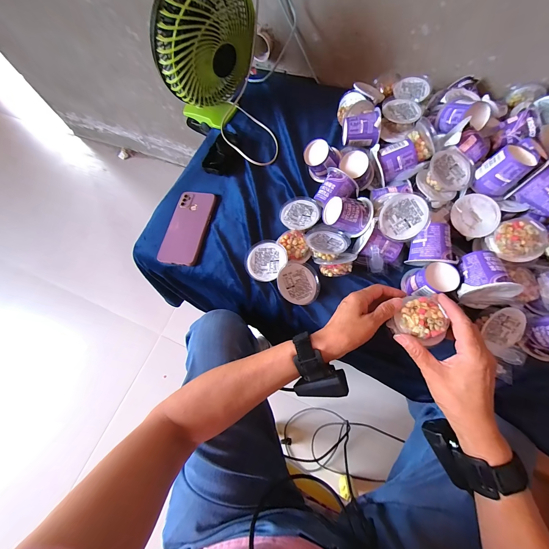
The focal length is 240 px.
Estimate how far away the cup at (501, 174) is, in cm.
37.2
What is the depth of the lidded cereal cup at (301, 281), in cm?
39.9
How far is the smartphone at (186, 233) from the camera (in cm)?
47.8
